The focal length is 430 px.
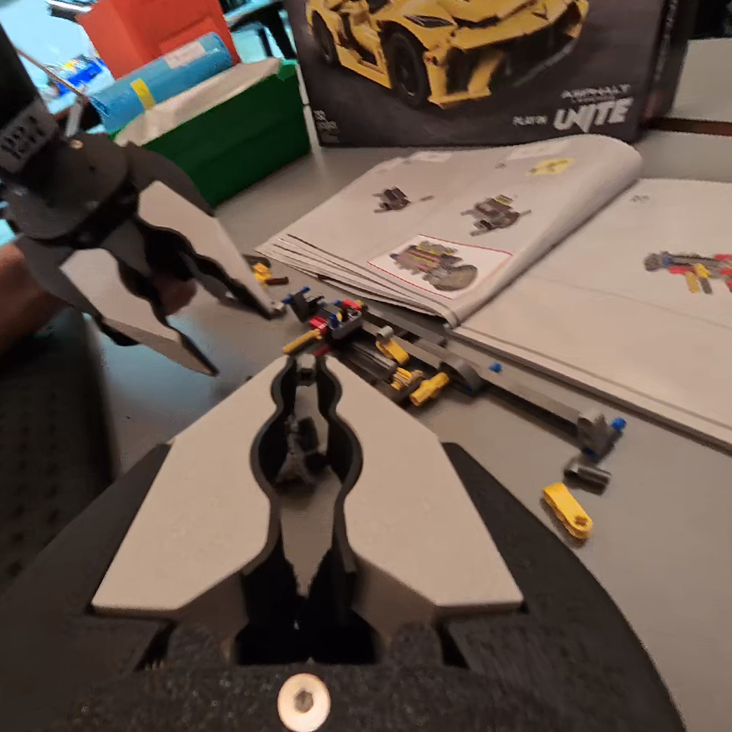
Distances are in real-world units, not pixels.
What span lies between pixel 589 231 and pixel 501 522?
0.29 meters

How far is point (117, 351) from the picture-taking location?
380mm

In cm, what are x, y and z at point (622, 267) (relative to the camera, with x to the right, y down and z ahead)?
(14.8, -5.5, 28.5)

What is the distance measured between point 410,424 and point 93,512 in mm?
69

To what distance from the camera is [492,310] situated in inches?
11.27

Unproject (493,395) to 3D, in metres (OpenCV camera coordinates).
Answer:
(0.066, 0.018, 0.243)

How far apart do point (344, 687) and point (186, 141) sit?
60.2 cm

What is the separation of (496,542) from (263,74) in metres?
0.64

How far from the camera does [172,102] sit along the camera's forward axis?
51.2 cm

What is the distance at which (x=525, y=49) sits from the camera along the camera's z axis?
15.96 inches

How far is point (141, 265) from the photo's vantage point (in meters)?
0.24

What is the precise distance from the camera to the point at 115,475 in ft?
0.86

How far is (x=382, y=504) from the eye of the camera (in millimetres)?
79

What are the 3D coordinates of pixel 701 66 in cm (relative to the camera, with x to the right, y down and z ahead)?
(29.9, -26.7, 46.7)

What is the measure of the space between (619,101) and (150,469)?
44.6cm

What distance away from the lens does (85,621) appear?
0.05 m

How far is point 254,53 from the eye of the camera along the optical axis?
11.559ft

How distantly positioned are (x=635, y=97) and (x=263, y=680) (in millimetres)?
460
